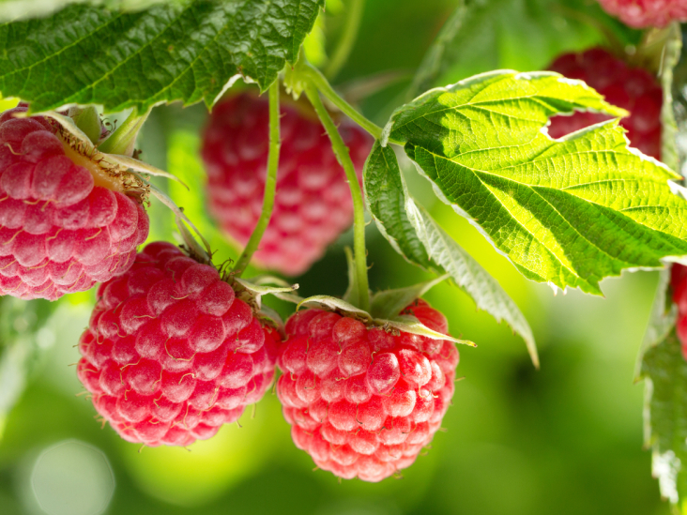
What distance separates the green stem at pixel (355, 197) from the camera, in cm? 11.2
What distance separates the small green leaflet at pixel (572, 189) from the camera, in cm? 10.6
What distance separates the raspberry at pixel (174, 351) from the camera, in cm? 10.9
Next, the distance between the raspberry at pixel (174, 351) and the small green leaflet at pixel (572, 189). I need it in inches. 1.7
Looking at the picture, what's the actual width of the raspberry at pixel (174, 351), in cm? 1.9
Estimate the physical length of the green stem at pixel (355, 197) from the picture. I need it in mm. 24
